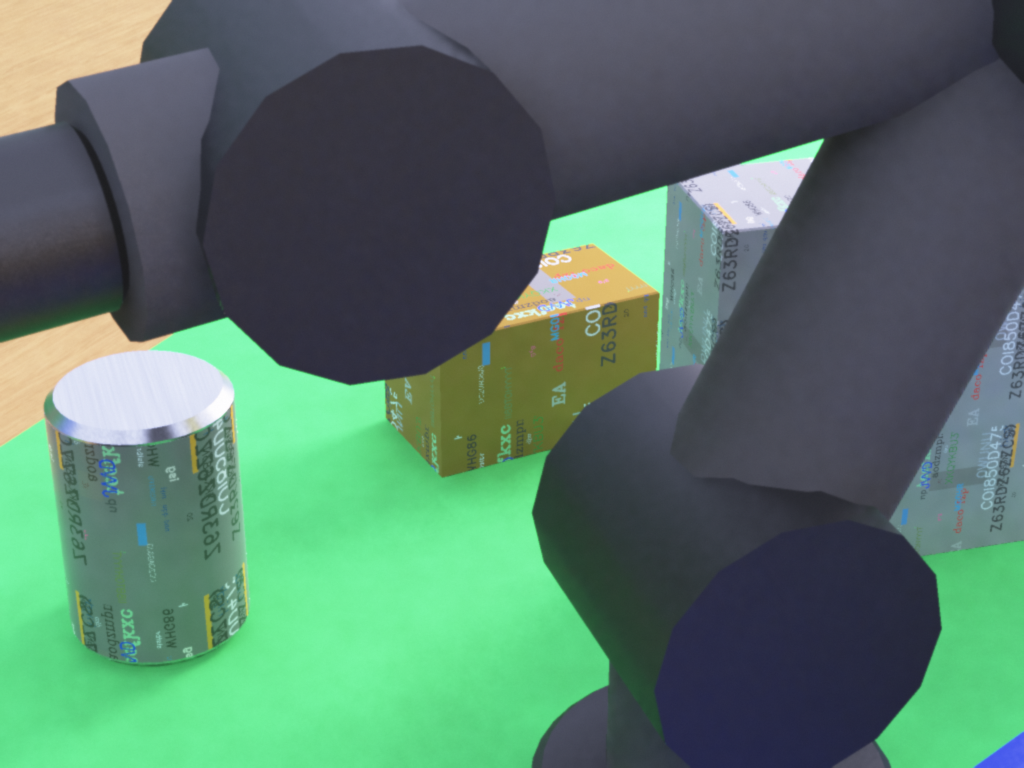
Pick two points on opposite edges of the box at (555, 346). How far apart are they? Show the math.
Actual size ≈ 13.6 cm
Opposite edges: (420, 454), (641, 279)
Size in pixels = √((641 - 420)² + (454 - 279)²) = 282 px
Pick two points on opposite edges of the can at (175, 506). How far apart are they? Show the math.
Actual size ≈ 7.2 cm
Opposite edges: (57, 515), (242, 501)
Size in pixels = √((242 - 57)² + (515 - 501)²) = 186 px
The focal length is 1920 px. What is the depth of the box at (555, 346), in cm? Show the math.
Distance = focal length · actual size / size in pixels = 1920 · 13.6 / 282 = 92.6 cm
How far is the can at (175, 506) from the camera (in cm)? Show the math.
Distance = focal length · actual size / size in pixels = 1920 · 7.2 / 186 = 74.3 cm
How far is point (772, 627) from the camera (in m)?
0.575
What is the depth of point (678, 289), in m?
0.808
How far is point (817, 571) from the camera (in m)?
0.571
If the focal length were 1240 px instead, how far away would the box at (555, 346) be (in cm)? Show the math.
Distance = focal length · actual size / size in pixels = 1240 · 13.6 / 282 = 59.8 cm
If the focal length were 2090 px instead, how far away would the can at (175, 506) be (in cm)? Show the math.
Distance = focal length · actual size / size in pixels = 2090 · 7.2 / 186 = 80.9 cm
